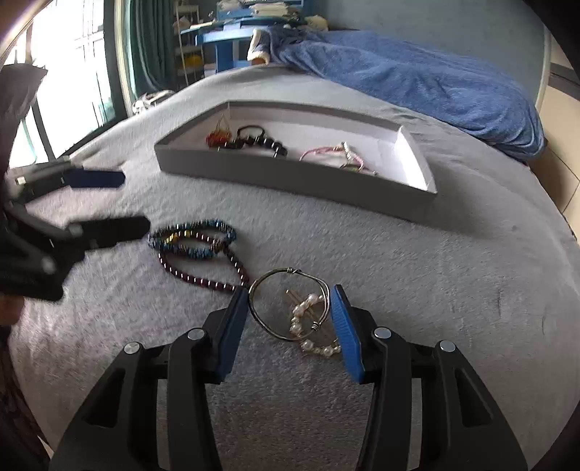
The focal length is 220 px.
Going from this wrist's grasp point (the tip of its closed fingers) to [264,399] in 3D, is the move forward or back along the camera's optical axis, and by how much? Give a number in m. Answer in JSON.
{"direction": "back", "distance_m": 0.037}

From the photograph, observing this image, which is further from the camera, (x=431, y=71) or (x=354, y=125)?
(x=431, y=71)

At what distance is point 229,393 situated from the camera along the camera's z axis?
93 millimetres

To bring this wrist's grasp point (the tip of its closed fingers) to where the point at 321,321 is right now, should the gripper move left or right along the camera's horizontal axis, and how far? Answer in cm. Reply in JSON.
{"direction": "right", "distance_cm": 1.9}

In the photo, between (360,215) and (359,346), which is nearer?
(359,346)

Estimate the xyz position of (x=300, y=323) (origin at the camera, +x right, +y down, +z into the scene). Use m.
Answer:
(0.008, 0.049, 0.120)

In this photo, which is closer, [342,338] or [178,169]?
[342,338]

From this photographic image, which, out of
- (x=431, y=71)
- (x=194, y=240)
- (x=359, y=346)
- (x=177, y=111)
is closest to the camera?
(x=359, y=346)

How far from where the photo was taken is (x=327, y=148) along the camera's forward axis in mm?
252

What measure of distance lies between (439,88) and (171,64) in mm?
2059

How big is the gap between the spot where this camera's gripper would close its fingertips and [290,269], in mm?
25

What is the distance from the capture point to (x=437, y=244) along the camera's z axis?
0.172m

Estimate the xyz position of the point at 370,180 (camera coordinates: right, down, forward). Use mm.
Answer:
(68, -47, 171)

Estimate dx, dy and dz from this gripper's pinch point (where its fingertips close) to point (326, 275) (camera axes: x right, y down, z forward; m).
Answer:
(0.025, -0.011, 0.018)

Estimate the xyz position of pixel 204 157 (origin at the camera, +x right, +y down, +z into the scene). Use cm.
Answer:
(-7.9, -7.7, 19.4)

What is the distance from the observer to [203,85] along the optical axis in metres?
0.510

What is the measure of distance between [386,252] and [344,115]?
0.792 ft

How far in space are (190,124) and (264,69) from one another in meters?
0.665

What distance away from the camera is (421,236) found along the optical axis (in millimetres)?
177

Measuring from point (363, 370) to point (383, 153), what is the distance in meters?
0.288

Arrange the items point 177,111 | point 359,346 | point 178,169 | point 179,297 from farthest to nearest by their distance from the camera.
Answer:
point 177,111, point 178,169, point 179,297, point 359,346

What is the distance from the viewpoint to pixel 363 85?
70.0 centimetres

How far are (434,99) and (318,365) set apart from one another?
944mm

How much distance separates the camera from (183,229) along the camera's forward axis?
166mm

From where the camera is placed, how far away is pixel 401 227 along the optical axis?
0.602 feet

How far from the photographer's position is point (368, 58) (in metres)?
0.667

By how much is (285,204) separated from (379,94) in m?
0.816
